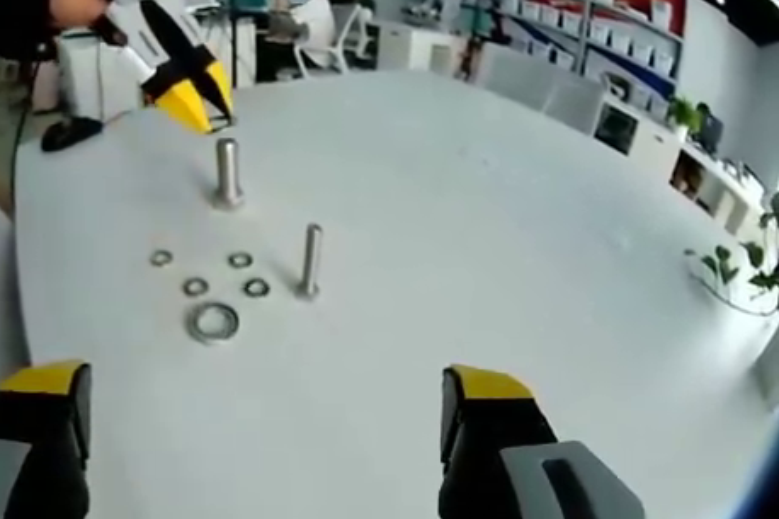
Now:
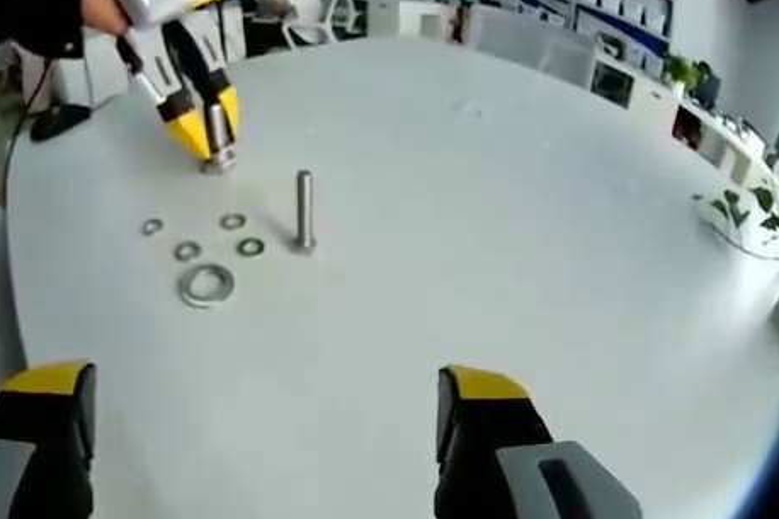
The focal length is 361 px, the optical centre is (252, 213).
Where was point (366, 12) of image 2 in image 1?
[378, 39]
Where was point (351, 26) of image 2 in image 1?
[361, 51]
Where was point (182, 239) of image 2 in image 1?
[191, 274]
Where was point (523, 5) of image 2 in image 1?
[533, 41]
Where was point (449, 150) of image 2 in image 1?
[451, 198]
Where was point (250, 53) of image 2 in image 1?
[262, 77]
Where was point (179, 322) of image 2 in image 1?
[186, 355]
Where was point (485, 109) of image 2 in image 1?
[489, 155]
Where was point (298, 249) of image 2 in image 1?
[302, 294]
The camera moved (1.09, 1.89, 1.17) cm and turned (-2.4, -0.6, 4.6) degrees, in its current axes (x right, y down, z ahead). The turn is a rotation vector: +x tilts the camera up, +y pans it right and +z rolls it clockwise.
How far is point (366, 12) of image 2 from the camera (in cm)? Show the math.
In image 1: (378, 39)
Lens distortion: too large to triangulate
Depth: about 309.3 cm
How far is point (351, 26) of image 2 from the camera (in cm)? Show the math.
In image 1: (361, 51)
Lens distortion: too large to triangulate
Depth: about 321.0 cm
